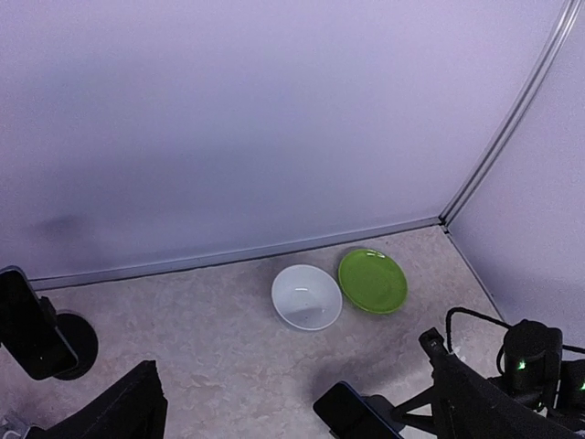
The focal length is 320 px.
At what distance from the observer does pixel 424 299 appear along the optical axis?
63.2 cm

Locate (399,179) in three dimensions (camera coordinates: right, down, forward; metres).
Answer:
(0.223, -0.084, 0.649)

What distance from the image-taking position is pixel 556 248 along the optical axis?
56.1 centimetres

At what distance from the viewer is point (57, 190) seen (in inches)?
14.46

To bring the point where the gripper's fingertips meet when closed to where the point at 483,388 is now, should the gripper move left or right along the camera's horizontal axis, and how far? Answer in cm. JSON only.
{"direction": "right", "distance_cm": 4.9}

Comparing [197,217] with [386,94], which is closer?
[386,94]

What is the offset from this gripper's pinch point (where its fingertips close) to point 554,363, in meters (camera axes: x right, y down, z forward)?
(0.278, 0.103, 0.147)

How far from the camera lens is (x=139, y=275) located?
1.750 ft

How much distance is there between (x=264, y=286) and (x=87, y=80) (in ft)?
1.433

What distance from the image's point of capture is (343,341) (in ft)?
1.749

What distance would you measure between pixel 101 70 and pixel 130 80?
0.036 meters

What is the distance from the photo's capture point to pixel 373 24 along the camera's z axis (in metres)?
0.361

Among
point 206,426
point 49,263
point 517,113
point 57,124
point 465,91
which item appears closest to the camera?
point 57,124

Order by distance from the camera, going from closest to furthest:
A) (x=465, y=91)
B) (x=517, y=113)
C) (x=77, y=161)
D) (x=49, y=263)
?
1. (x=77, y=161)
2. (x=49, y=263)
3. (x=465, y=91)
4. (x=517, y=113)

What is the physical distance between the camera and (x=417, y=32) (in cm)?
38.8

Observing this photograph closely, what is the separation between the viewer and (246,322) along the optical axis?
20.48 inches

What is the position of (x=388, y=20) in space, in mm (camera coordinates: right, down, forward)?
(128, -266, 362)

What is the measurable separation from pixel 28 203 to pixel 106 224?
0.132m

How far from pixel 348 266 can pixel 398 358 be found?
0.206 metres

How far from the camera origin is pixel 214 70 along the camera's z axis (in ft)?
1.127

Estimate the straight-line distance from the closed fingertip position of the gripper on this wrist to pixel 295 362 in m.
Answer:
0.435

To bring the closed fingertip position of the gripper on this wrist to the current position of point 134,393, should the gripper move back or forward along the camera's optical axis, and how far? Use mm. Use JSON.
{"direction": "back", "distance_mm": 18}

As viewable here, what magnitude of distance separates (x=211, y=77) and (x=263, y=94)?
7.4 centimetres

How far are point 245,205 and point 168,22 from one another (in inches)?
12.72

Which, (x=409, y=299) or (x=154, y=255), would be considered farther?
(x=409, y=299)

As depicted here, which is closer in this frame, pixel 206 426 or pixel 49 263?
pixel 206 426

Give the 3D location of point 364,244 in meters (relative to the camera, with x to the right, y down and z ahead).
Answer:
(0.157, 0.054, 0.701)
